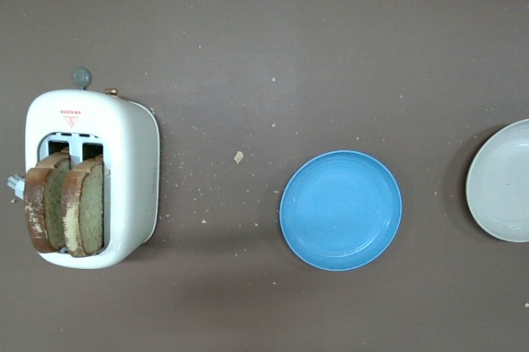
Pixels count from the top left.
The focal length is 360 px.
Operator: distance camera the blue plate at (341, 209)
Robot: 596 mm
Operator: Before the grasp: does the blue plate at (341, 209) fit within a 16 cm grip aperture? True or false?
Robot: false
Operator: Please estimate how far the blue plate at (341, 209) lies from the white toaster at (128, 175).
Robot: 349 mm
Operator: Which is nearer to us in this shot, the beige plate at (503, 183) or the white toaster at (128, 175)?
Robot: the white toaster
